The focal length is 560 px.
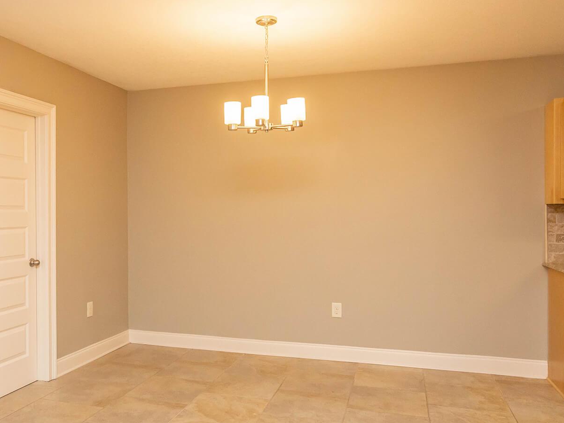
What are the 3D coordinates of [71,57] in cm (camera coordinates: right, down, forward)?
(-163, -119, 413)

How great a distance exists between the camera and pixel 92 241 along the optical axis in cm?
471

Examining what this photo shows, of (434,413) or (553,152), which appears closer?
(434,413)

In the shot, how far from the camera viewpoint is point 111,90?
5063 mm

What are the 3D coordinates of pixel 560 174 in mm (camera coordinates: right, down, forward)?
(1955, -265, 4390)

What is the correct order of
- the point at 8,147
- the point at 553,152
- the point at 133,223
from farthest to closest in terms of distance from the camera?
the point at 133,223 > the point at 553,152 > the point at 8,147

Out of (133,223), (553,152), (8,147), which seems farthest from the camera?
(133,223)

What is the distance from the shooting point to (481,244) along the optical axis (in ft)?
15.7

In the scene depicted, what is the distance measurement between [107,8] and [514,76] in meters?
3.22

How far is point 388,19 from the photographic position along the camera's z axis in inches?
144

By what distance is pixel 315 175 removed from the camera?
16.5 feet

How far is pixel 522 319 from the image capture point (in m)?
4.74

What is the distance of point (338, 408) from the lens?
376cm

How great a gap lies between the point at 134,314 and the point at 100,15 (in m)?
3.06

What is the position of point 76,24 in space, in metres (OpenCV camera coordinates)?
(-1.31, -1.19, 3.41)

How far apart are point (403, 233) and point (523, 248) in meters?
0.89

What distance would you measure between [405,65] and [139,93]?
2456mm

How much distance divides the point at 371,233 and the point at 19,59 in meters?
3.12

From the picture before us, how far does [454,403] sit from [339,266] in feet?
4.79

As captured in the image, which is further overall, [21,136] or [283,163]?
[283,163]

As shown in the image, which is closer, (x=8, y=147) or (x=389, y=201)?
(x=8, y=147)

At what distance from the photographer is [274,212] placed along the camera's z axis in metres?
5.12

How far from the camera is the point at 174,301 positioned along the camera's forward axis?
5.29 meters
